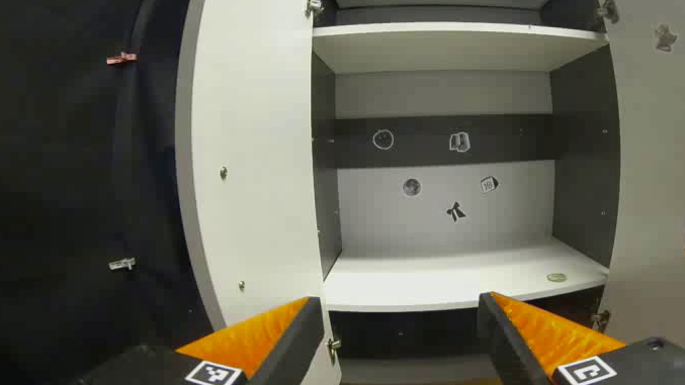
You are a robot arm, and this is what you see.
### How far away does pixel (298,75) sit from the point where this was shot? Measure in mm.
379 mm

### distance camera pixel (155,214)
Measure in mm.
917 mm

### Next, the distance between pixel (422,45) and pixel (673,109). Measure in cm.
39.7 cm

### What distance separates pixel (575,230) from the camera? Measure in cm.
53.2 cm

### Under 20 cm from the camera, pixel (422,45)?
no

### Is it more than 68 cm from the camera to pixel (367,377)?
no

